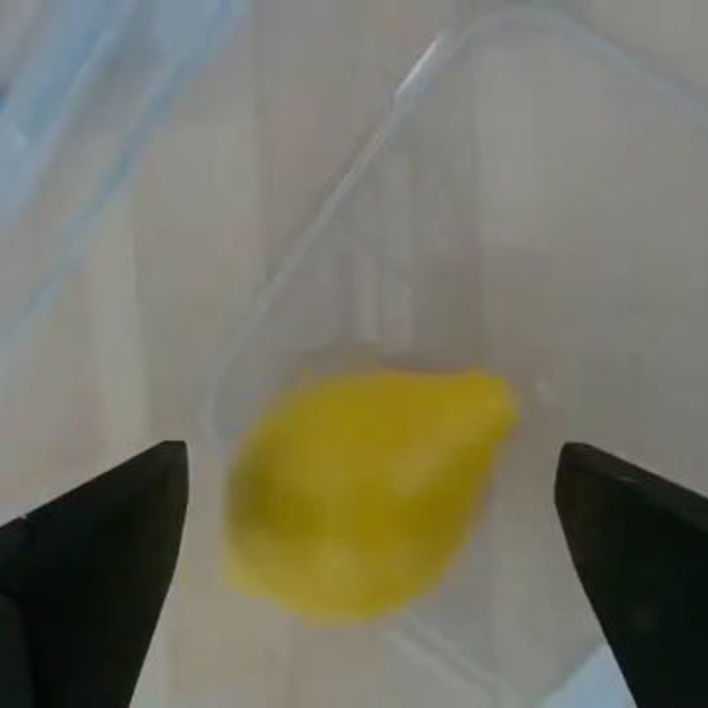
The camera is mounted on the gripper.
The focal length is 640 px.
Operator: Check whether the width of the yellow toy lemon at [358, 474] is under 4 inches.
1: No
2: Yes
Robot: 2: Yes
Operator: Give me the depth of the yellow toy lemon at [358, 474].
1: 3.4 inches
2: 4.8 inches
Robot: 2: 4.8 inches
